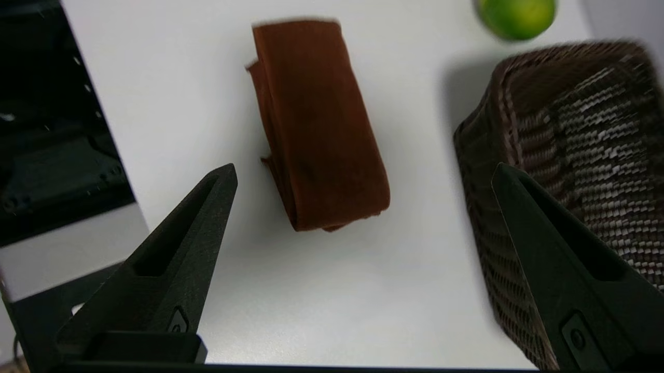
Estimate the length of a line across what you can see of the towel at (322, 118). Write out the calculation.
Real size ≈ 9.1 cm
Edge pixels: (267, 136), (365, 106)
Apparent size = √((365 - 267)² + (136 - 106)²) = 102 px
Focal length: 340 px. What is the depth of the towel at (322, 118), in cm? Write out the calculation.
Depth = focal length · real size / apparent size = 340 · 9.1 / 102 = 30.3 cm
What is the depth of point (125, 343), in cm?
6.1
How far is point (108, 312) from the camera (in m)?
0.068
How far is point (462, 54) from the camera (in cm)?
39.6
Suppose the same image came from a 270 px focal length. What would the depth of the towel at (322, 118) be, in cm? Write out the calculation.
Depth = focal length · real size / apparent size = 270 · 9.1 / 102 = 24.1 cm
